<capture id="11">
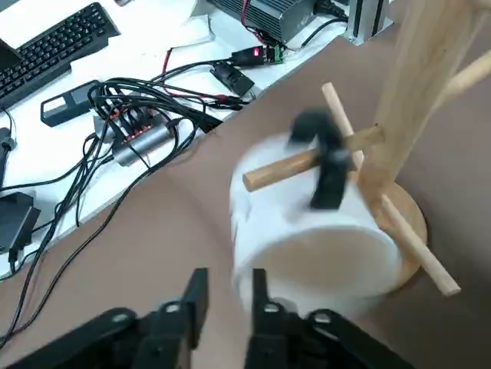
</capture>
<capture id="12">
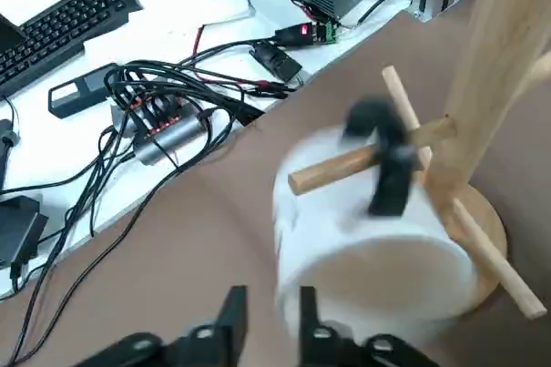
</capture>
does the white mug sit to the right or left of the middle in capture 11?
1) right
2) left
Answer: 1
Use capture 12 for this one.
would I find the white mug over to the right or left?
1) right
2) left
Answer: 1
